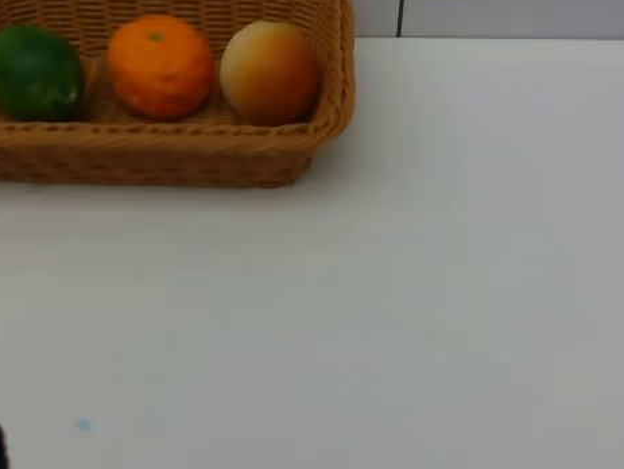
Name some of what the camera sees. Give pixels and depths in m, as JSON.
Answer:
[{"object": "tabletop", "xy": [403, 299], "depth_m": 0.490}]

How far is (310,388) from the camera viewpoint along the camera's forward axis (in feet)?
1.457

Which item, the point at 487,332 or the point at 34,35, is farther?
the point at 34,35

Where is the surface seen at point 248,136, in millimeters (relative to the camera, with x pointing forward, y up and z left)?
(498, 60, 39)

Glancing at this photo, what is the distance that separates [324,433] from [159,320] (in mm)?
122

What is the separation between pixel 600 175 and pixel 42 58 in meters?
0.388

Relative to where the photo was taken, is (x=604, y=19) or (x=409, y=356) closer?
(x=409, y=356)

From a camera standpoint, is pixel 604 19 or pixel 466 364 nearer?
pixel 466 364

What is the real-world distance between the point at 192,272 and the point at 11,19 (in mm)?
284

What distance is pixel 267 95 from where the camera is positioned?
20.87 inches

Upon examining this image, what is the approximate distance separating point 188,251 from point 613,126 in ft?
1.080

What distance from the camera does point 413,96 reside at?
636 millimetres

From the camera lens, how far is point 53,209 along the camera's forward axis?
0.543m

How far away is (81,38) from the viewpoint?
647 mm

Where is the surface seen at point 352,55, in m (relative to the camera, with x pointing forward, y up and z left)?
(0.566, 0.123, -0.028)

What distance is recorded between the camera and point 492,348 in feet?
1.525

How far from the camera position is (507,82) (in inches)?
25.59

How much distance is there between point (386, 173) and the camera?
573 millimetres
